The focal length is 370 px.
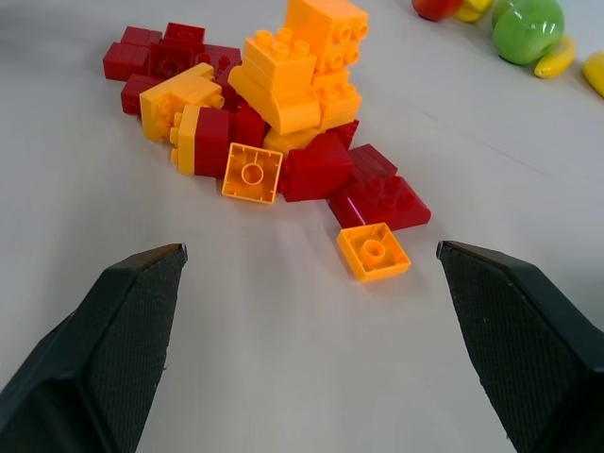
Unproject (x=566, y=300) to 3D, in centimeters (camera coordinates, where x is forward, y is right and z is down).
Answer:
(6.6, 4.8, 1.3)

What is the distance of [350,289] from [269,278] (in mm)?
44

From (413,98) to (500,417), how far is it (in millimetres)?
313

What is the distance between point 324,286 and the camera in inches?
7.73

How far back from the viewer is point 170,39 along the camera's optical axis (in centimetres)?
25.9

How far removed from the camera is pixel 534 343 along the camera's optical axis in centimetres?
6.4

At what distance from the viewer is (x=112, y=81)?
0.866 feet

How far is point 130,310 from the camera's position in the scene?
6.9 cm

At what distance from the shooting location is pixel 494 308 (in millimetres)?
77

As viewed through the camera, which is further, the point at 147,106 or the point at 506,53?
the point at 506,53

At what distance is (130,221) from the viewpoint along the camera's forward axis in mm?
195

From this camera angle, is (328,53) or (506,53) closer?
(328,53)

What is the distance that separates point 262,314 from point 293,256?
1.55 inches

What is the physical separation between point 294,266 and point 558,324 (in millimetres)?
147

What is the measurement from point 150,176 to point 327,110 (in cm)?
10.9

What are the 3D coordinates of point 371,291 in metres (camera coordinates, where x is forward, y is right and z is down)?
(0.201, 0.040, 0.035)

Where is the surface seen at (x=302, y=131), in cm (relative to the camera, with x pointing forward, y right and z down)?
(21.4, 0.3, -5.4)

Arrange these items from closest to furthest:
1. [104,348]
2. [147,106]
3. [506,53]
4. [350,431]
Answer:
[104,348]
[350,431]
[147,106]
[506,53]

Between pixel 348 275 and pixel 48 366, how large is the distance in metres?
0.162

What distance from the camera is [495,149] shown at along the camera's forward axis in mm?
313

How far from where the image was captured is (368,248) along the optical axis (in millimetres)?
205

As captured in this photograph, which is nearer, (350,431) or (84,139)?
(350,431)

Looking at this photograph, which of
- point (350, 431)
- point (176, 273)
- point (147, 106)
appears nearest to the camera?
point (176, 273)
